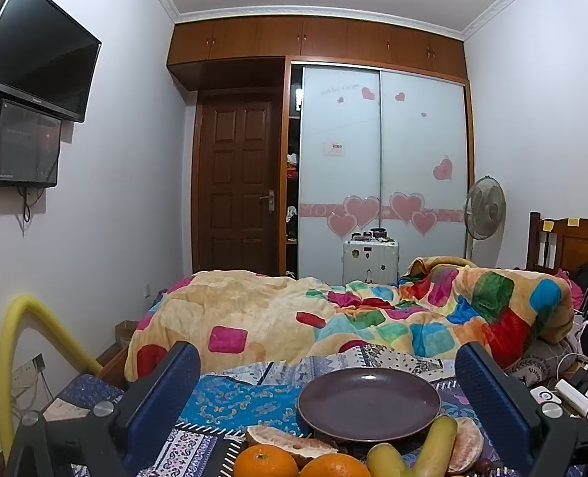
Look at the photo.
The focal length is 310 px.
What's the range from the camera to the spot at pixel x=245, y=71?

237 cm

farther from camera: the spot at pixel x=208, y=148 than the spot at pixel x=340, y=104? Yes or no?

Yes

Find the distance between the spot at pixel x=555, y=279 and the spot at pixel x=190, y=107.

310 cm

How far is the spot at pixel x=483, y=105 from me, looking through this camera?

193 cm

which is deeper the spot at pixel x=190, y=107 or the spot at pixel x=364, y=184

The spot at pixel x=190, y=107

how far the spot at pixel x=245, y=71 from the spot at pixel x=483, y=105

198 cm

